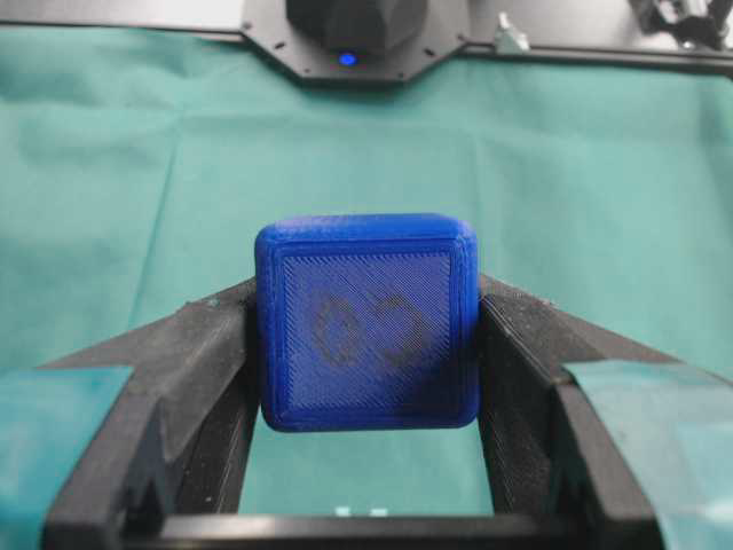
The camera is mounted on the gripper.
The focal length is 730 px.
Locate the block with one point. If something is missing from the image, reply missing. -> (368, 324)
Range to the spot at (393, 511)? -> 427 mm or so.
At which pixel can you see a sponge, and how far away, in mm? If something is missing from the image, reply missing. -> missing
